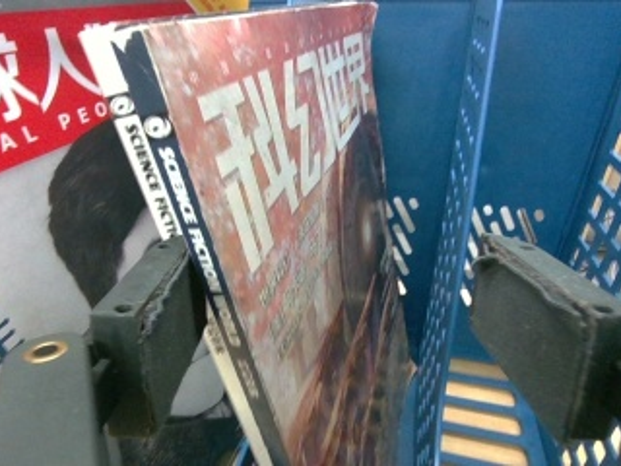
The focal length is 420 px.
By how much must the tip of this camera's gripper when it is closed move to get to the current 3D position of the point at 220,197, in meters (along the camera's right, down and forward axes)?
(-0.025, -0.014, -0.024)

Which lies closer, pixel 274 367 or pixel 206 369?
pixel 274 367

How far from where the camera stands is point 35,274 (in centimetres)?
15.6

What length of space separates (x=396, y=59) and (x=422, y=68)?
0.64 inches

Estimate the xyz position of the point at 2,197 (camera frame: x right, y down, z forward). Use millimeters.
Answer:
(-109, -13, 146)

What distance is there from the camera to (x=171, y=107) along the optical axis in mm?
76

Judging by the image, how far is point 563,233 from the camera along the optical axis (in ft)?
0.92

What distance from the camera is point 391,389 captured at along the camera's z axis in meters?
0.26

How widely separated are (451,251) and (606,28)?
145mm

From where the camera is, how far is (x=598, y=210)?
9.63 inches

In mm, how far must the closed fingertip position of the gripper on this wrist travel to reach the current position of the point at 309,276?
30

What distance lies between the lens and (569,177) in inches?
10.39

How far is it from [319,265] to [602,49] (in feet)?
0.68

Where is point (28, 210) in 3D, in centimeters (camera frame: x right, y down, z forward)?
(-10.5, -0.8, 15.4)

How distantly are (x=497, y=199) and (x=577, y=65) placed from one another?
3.46 inches

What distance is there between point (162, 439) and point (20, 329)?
0.10 metres

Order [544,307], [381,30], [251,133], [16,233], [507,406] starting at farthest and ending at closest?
[507,406] → [381,30] → [16,233] → [251,133] → [544,307]

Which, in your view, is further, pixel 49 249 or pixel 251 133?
pixel 49 249

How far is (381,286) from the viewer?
25.2 cm

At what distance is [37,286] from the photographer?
0.16 m

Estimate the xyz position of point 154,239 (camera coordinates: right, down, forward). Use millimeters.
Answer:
(-82, 4, 219)

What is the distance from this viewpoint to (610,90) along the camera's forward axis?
23.7 centimetres

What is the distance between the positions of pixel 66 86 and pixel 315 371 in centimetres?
14.8

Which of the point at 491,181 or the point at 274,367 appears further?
the point at 491,181

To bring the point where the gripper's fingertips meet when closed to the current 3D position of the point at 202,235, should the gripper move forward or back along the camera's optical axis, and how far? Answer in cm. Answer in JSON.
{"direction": "back", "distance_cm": 3.7}

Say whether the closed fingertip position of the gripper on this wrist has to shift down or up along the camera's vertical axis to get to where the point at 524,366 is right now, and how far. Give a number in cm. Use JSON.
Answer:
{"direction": "down", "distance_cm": 2.0}

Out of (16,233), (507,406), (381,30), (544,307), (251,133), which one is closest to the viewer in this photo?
(544,307)
